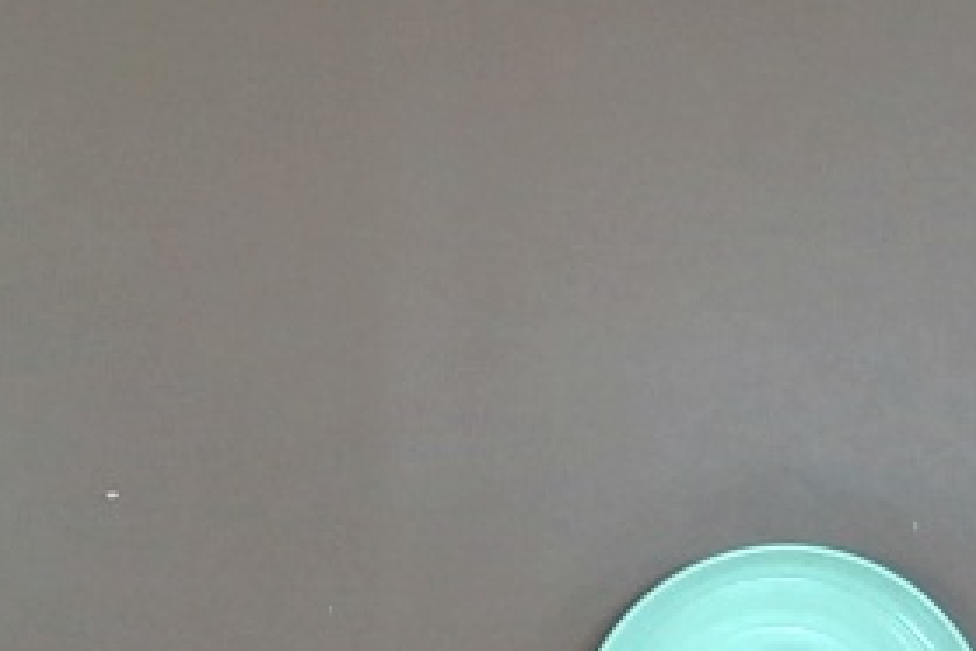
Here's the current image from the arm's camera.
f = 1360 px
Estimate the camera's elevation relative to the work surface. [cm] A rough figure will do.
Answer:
65 cm
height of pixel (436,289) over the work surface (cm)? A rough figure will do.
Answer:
0 cm
